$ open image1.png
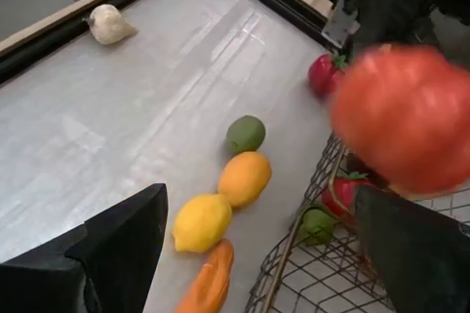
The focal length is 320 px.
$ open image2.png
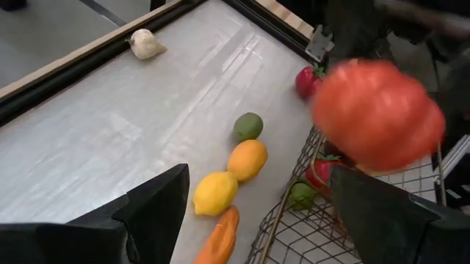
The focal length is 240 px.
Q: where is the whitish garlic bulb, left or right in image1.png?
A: Left.
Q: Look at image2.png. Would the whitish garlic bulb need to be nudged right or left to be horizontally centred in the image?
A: Right.
